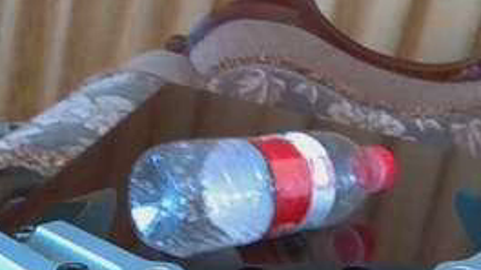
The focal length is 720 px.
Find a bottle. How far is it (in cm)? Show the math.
Pixel: (204, 196)
Opposite edges: (253, 138), (274, 236)
Size in pixels = √((274 − 253)² + (236 − 138)²) = 100 px
Actual size ≈ 5.9 cm
Depth = focal length × actual size / size in pixels = 720 × 5.9 / 100 = 42.5 cm
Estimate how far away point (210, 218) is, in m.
0.390
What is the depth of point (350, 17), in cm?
243.5
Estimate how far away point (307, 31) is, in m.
1.883
